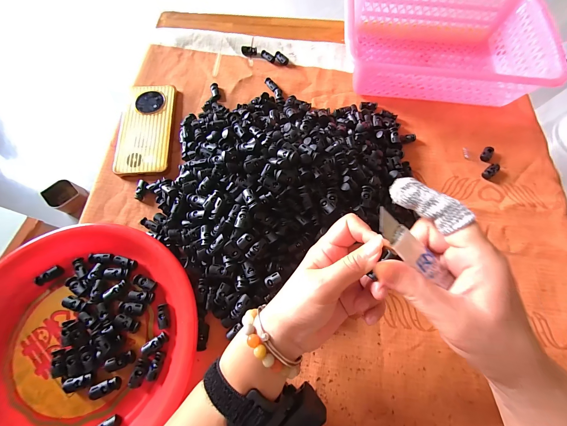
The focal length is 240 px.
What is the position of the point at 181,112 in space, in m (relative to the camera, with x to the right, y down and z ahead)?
(-0.164, -0.161, 0.387)

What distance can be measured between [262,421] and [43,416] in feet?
0.787

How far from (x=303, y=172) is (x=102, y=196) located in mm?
284

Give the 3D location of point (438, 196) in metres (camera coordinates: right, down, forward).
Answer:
(0.111, -0.012, 0.173)

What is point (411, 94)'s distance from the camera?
38.7cm

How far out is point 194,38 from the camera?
0.441 meters

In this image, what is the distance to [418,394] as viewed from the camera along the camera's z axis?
27.0cm

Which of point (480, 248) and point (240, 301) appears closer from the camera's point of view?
point (480, 248)

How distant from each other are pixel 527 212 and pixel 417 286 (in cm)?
31.9

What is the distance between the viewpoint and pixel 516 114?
1.317 ft

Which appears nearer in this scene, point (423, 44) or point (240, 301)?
point (240, 301)

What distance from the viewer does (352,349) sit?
0.282m

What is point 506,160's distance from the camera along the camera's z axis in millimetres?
370

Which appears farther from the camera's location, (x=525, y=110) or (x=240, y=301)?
(x=525, y=110)

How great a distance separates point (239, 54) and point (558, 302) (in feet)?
1.966

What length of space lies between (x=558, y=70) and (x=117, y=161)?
63.3 cm

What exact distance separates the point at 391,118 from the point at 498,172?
175mm

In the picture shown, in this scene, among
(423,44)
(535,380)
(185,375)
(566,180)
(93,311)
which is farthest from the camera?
(566,180)

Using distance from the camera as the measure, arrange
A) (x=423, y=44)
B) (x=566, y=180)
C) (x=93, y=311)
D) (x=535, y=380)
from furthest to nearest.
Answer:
1. (x=566, y=180)
2. (x=423, y=44)
3. (x=93, y=311)
4. (x=535, y=380)

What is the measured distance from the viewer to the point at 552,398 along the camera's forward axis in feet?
0.474

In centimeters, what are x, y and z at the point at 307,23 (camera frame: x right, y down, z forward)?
(4.6, -37.1, 47.3)

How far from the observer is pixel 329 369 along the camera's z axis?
275mm

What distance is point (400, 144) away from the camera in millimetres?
366
